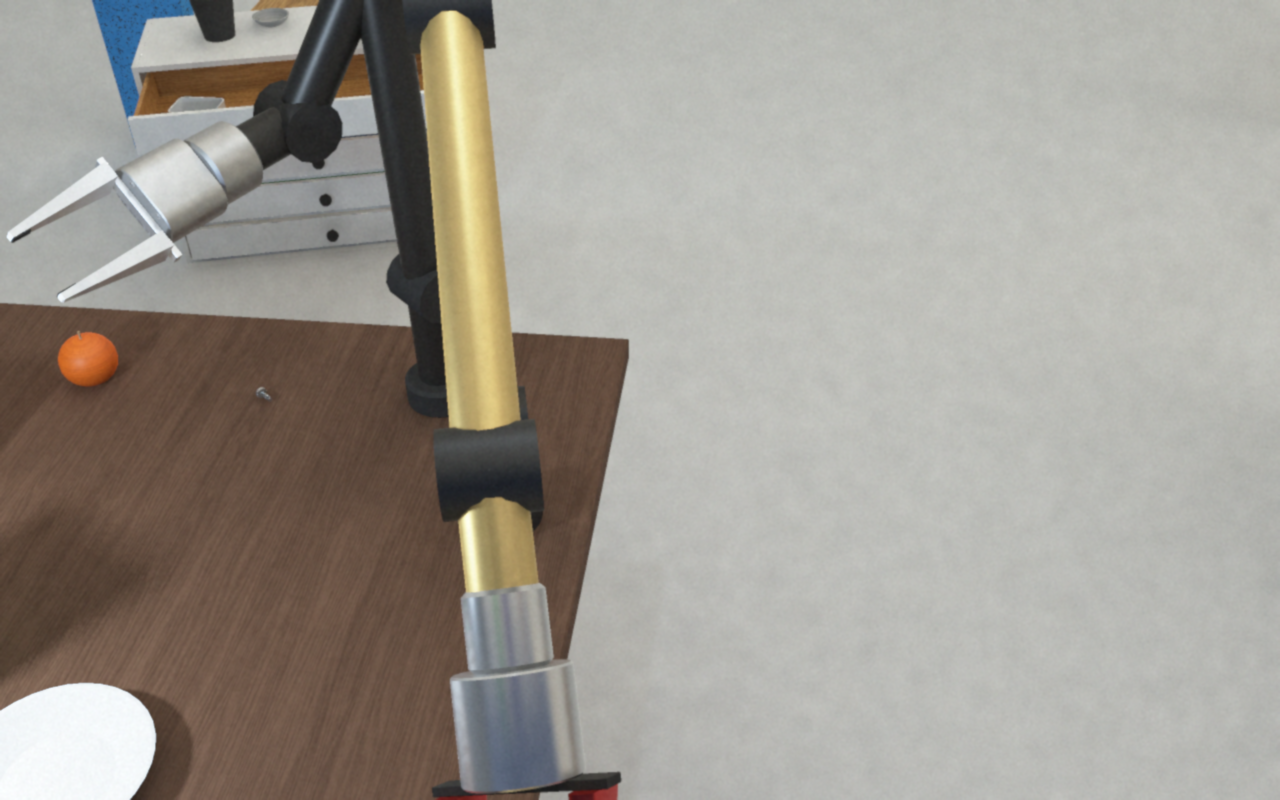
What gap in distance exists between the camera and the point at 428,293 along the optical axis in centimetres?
127.3

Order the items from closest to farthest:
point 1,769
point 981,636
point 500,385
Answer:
1. point 500,385
2. point 1,769
3. point 981,636

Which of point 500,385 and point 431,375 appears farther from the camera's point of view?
point 431,375

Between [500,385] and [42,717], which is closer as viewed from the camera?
[500,385]

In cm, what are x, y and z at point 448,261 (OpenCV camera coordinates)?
(-11.9, -8.6, 77.8)

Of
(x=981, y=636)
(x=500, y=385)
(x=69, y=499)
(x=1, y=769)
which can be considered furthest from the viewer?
(x=981, y=636)

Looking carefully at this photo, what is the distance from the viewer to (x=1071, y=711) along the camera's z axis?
183.1cm

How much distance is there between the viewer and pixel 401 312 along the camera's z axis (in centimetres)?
265.2

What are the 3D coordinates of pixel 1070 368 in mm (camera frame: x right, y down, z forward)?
(853, -62, 2470)

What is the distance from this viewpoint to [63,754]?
1.037m

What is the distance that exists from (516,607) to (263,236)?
2273mm

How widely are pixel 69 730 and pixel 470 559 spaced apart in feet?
1.772

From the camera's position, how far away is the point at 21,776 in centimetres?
102.1

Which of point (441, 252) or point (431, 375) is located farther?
point (431, 375)

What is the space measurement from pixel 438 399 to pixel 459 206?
591 millimetres

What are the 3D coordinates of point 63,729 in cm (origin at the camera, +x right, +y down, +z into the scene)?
(-48.8, 27.9, 105.5)

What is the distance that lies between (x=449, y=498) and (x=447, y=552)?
513mm

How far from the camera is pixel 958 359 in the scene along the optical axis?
8.194 feet

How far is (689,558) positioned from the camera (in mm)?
2082

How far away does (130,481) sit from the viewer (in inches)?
51.32

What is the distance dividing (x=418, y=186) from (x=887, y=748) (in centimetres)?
107.4

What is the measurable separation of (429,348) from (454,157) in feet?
1.811

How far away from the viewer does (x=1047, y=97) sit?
3.410m
